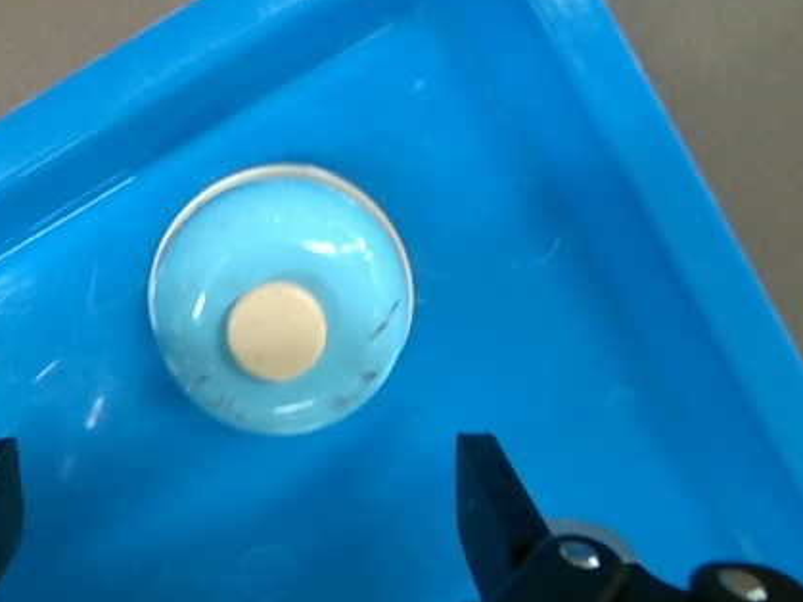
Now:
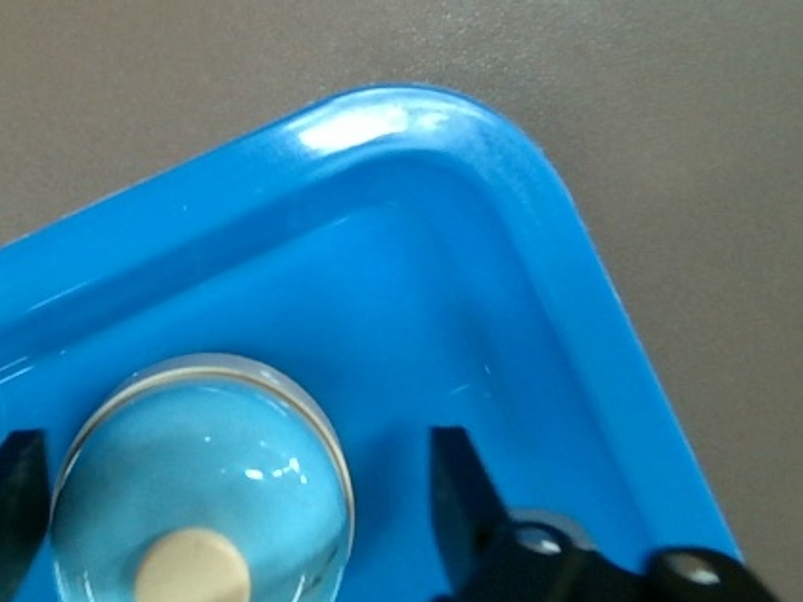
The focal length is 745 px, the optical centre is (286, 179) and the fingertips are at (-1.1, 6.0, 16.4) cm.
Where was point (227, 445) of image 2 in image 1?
[297, 224]
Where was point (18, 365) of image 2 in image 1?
[107, 185]
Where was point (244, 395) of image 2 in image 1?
[308, 186]
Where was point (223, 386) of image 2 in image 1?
[288, 180]
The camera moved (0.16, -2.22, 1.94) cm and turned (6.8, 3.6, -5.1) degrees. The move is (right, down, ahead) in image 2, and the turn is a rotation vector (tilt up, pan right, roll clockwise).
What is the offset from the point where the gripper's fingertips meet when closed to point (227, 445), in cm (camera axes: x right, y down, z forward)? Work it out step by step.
In image 1: (297, 224)
Lens distortion: small
Without the rotation = (297, 224) rotated by (-6.8, -3.6, 5.1) degrees = (242, 313)
Shift in y = 313 - 445 = -132 px
Pixels from centre = 313 - 179 = 134 px
Depth = (focal length × move down - pixels from centre × move ahead) / shift = (745 × (-2.22) - 134 × 1.94) / (-132) = (-1653.9 - 259.96) / (-132) = -1913.86 / (-132) = 14.5 cm
Right of the camera = (x - centre x) × depth / focal length = (227 - 286) × 14.5 / 745 = -1.1 cm
Down from the camera = (y - centre y) × depth / focal length = (445 - 179) × 14.5 / 745 = 5.2 cm
Offset = (right, down, depth) - fingertips = (-1.1, 5.2, 14.5) - (-1.1, 6.0, 16.4) = (0.0, -0.8, -1.9) cm
Would the fingertips close on that exact spot? yes
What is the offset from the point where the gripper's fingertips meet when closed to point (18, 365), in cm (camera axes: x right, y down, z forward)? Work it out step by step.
In image 1: (107, 185)
Lens distortion: small
Without the rotation = (107, 185) rotated by (-6.8, -3.6, 5.1) degrees = (51, 256)
Shift in y = 256 - 365 = -109 px
Pixels from centre = 256 - 179 = 77 px
Depth = (focal length × move down - pixels from centre × move ahead) / shift = (745 × (-2.22) - 77 × 1.94) / (-109) = (-1653.9 - 149.38) / (-109) = -1803.28 / (-109) = 16.5 cm
Right of the camera = (x - centre x) × depth / focal length = (18 - 286) × 16.5 / 745 = -5.9 cm
Down from the camera = (y - centre y) × depth / focal length = (365 - 179) × 16.5 / 745 = 4.1 cm
Offset = (right, down, depth) - fingertips = (-5.9, 4.1, 16.5) - (-1.1, 6.0, 16.4) = (-4.8, -1.9, 0.1) cm
Would the fingertips close on that exact spot? no
